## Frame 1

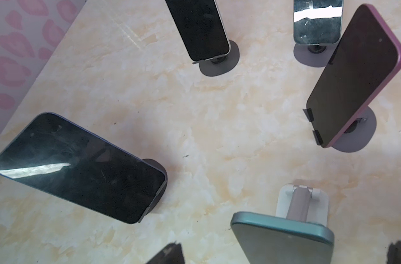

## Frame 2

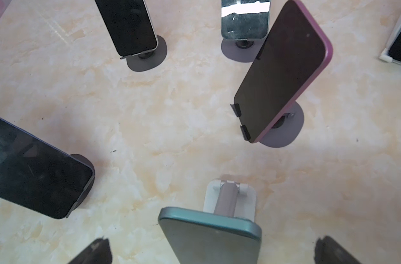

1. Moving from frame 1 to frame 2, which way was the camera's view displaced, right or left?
Right
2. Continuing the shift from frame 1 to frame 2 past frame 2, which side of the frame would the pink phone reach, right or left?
Left
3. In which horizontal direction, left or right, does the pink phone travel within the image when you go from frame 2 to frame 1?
Right
